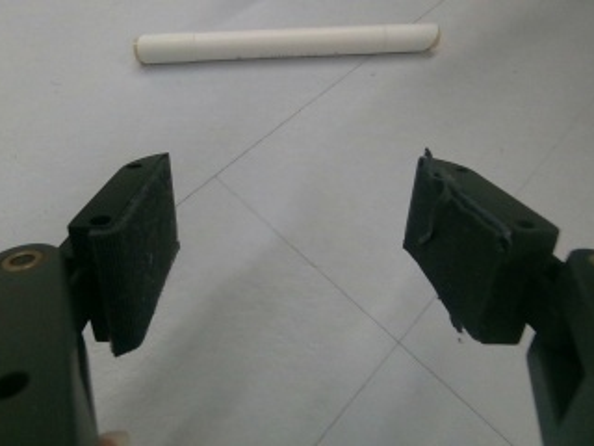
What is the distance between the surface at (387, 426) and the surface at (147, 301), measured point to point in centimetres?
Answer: Around 8.3 centimetres.
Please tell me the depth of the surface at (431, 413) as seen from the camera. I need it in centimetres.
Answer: Its depth is about 12.9 centimetres.
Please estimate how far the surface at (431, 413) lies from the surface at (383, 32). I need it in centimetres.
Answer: It comes to 16.4 centimetres.
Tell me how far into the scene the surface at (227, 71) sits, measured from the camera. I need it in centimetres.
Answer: About 18.8 centimetres from the camera.
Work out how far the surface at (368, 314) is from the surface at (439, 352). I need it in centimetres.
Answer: 2.6 centimetres
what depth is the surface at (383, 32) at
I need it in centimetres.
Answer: Approximately 19.4 centimetres.
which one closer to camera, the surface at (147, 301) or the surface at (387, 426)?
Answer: The surface at (147, 301), it seems.
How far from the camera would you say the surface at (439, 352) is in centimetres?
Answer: The surface at (439, 352) sits about 13.8 centimetres away.
